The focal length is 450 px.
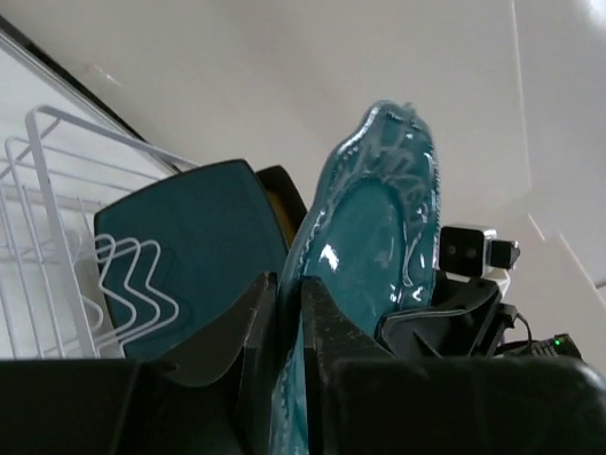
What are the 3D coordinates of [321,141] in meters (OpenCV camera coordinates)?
(0.031, -0.145, 0.761)

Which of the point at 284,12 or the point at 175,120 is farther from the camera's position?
the point at 175,120

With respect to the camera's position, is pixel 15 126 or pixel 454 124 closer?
pixel 15 126

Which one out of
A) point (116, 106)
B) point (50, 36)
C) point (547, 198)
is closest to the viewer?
point (50, 36)

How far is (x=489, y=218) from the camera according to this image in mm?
1057

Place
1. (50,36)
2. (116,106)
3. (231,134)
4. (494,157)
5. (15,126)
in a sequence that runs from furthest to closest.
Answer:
(494,157) → (231,134) → (116,106) → (50,36) → (15,126)

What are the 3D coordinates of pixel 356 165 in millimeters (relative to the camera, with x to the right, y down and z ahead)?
(20, -22, 163)

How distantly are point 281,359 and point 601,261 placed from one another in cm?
150.2

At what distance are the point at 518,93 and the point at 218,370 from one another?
0.84 metres

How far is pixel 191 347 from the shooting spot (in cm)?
8.5

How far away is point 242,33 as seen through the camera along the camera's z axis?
585 millimetres

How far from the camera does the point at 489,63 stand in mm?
710

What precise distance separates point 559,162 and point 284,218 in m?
0.77

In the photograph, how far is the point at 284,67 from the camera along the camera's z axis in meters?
0.64

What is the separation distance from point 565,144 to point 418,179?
893 millimetres

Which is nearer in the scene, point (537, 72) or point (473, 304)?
point (473, 304)

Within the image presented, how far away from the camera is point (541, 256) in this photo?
97.1 centimetres

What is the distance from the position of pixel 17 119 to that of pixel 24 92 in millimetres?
46

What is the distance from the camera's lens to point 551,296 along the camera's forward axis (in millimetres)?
930

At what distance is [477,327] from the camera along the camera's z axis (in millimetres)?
310

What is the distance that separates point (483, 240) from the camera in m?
0.36

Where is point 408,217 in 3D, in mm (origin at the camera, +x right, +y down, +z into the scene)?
(50, -5, 210)
